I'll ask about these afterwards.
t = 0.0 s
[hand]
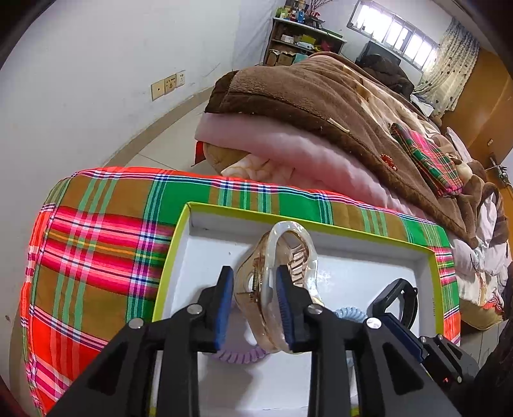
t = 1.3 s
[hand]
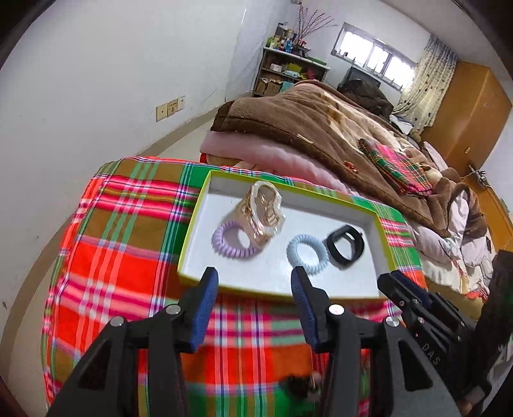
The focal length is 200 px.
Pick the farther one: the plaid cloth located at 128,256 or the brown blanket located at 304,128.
the brown blanket
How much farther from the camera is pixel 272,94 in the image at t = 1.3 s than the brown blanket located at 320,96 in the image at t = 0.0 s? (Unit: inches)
62.5 inches
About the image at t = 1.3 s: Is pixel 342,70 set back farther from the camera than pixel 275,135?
yes
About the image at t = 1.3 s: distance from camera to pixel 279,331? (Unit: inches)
approximately 7.1 inches
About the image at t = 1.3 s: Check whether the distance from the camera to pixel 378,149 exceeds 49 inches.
no
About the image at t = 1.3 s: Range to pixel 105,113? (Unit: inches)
approximately 21.7 inches
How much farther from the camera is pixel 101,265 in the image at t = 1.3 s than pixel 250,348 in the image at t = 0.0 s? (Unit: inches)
1.9 inches
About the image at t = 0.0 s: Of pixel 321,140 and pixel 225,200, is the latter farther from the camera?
no
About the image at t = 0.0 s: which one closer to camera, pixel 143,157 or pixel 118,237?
pixel 118,237
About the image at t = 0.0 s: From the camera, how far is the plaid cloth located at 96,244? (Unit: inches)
approximately 5.2 inches
